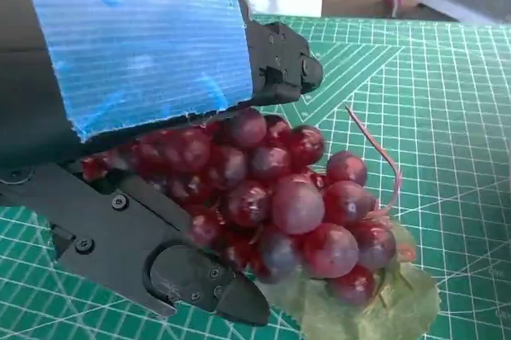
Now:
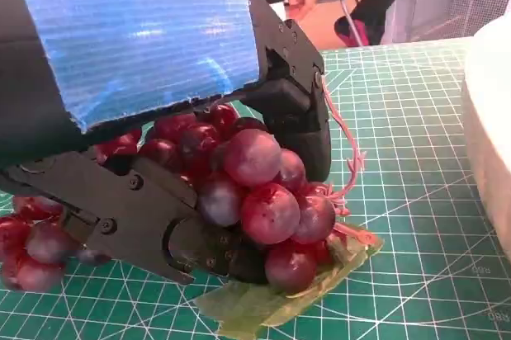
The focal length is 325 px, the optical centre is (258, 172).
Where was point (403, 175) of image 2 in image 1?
[438, 172]
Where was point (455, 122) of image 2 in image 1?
[496, 123]
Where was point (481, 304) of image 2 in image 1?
[491, 302]
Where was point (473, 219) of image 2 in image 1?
[497, 226]
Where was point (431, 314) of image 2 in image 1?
[447, 305]
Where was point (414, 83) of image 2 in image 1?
[461, 73]
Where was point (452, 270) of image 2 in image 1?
[471, 269]
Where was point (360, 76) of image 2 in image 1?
[407, 56]
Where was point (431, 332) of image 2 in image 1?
[445, 320]
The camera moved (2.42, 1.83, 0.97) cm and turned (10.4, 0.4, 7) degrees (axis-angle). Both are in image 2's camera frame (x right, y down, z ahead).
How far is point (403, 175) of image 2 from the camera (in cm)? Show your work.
Same point in image 1: (438, 172)
Lens distortion: small
Without the rotation = (438, 172) rotated by (-10.4, -0.4, -7) degrees = (439, 209)
Parallax in x = 439 − 403 = 36 px
Pixels from centre = 439 − 258 = 181 px
Depth = (focal length × move right − pixels from centre × move ahead) / parallax = (325 × 2.42 − 181 × 0.97) / 36 = (786.5 − 175.57) / 36 = 610.93 / 36 = 17.0 cm
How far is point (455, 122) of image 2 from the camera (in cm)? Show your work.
Same point in image 1: (496, 123)
Lens distortion: small
Without the rotation = (496, 123) rotated by (-10.4, -0.4, -7) degrees = (484, 155)
Parallax in y = 155 − 122 = 33 px
Pixels from centre = 155 − 172 = -17 px
Depth = (focal length × move down − pixels from centre × move ahead) / parallax = (325 × 1.83 − (-17) × 0.97) / 33 = (594.75 − (-16.49)) / 33 = 611.24 / 33 = 18.5 cm
